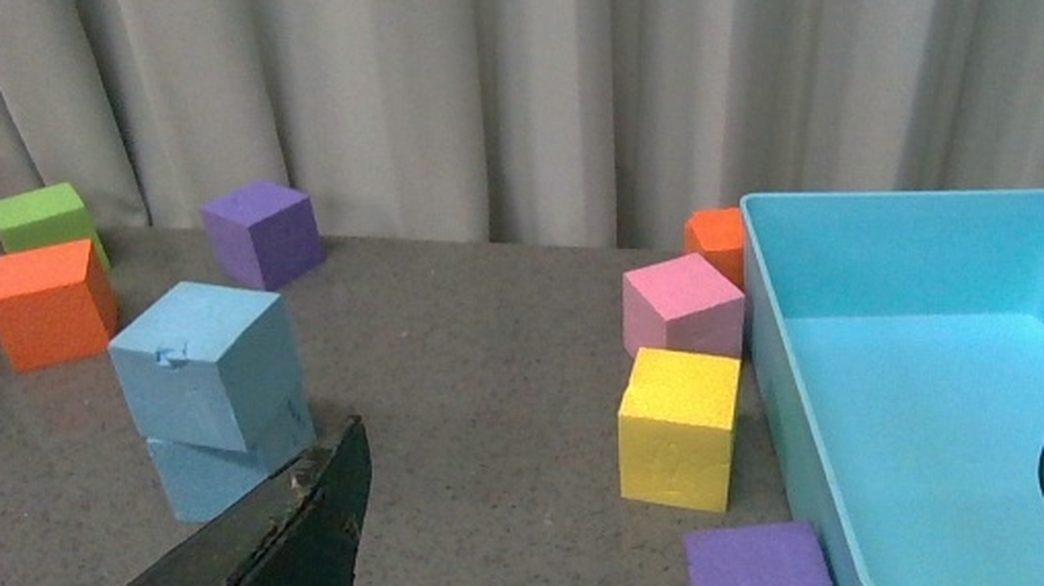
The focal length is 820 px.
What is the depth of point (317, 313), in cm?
61.8
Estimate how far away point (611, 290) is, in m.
0.643
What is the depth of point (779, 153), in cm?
71.5
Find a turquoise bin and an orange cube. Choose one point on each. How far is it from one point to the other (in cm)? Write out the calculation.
Turquoise bin: at (929, 325), depth ≈ 59.6 cm
Orange cube: at (48, 297), depth ≈ 54.6 cm
Offset in the image plane ≈ 61.1 cm
Depth offset = 59.6 − 54.6 = 5.0 cm
Distance = √(offset in the image plane² + depth offset²) = √(61.1² + 5.0²) = 61.3 cm
